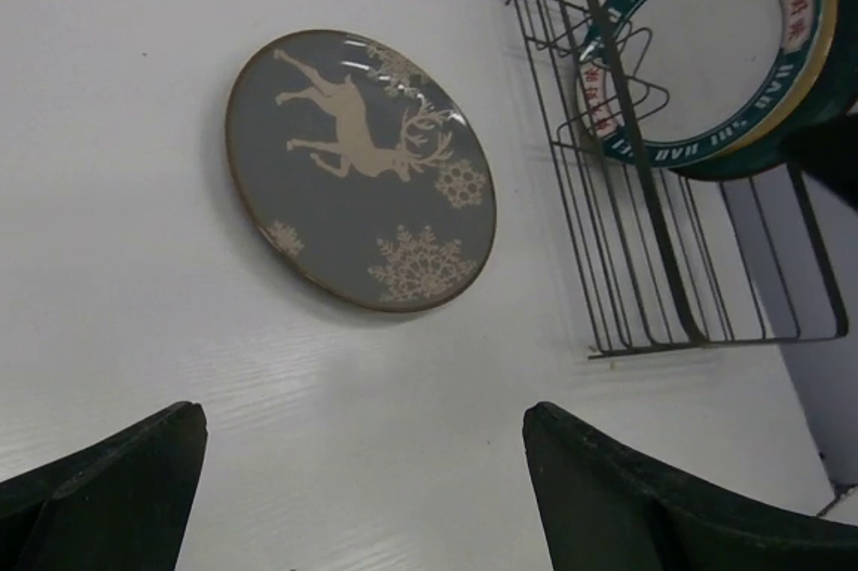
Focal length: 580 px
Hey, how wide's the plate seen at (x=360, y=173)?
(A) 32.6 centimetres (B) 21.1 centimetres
(B) 21.1 centimetres
